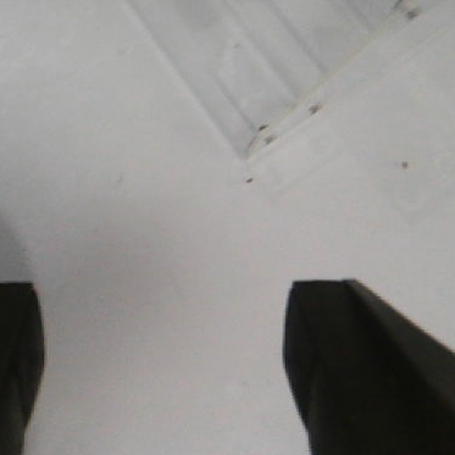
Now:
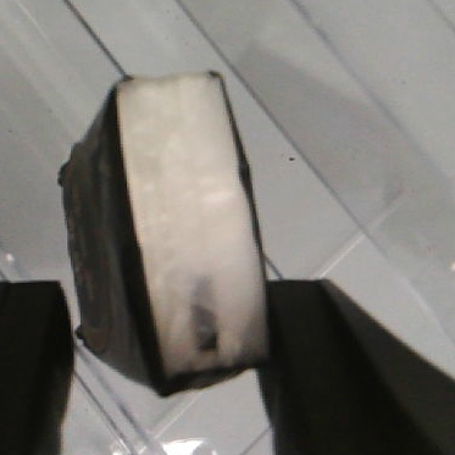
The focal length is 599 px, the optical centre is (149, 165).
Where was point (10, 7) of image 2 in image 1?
out of view
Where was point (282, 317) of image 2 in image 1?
on the gripper
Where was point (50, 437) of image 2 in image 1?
on the gripper
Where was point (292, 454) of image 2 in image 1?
on the gripper
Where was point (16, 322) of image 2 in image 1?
on the gripper
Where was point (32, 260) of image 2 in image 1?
out of view
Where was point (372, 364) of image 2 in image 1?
on the gripper
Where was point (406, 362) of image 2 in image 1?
on the gripper
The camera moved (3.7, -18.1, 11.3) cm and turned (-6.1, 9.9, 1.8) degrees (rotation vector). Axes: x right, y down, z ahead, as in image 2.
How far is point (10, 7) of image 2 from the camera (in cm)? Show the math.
Match in image 1: out of view, so can't triangulate
Depth by eye: about 27.0 cm
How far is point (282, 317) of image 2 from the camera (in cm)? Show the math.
Match in image 1: it moves with the camera, so can't triangulate
Depth by eye: about 10.3 cm
